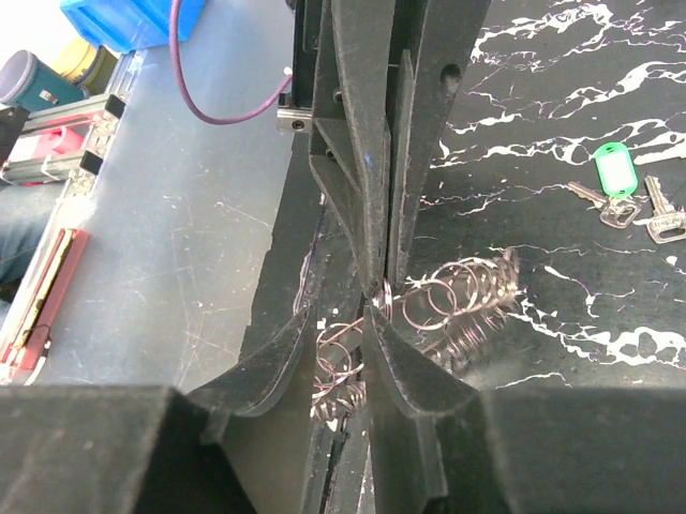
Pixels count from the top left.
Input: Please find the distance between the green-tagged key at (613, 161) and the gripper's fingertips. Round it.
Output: ~11 inches
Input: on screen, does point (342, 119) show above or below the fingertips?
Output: above
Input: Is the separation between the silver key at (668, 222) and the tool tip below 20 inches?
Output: yep
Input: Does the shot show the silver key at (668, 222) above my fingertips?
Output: yep
